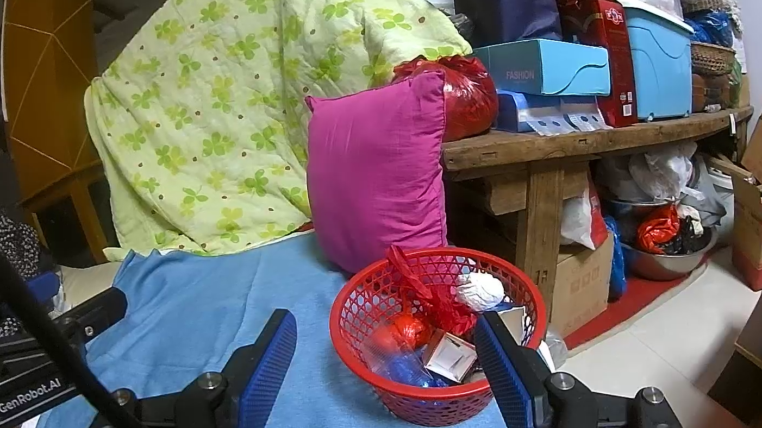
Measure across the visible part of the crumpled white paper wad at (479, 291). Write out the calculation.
True size ≈ 5.6 cm
Endpoints: (456, 293), (504, 290)
Size in pixels = √((504 − 456)² + (293 − 290)²) = 48 px
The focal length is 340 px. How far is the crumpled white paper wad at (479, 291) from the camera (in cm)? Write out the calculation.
Depth = focal length × true size ÷ size in pixels = 340 × 5.6 ÷ 48 = 39.7 cm
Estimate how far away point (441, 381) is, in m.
0.34
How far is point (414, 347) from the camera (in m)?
0.40
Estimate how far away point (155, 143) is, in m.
1.03
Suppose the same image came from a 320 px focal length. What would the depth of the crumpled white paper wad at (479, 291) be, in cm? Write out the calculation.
Depth = focal length × true size ÷ size in pixels = 320 × 5.6 ÷ 48 = 37.3 cm
